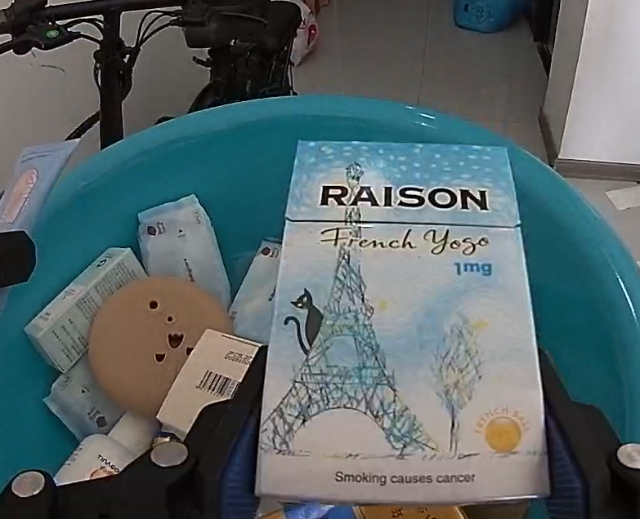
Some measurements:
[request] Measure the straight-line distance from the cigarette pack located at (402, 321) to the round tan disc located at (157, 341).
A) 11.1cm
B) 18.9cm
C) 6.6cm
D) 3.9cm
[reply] B)
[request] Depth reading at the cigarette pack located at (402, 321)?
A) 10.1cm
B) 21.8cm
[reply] A)
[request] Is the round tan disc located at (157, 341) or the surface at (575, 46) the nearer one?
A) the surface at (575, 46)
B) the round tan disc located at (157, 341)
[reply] B)
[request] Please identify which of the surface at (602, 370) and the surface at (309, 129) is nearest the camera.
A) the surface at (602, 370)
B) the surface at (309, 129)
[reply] A)
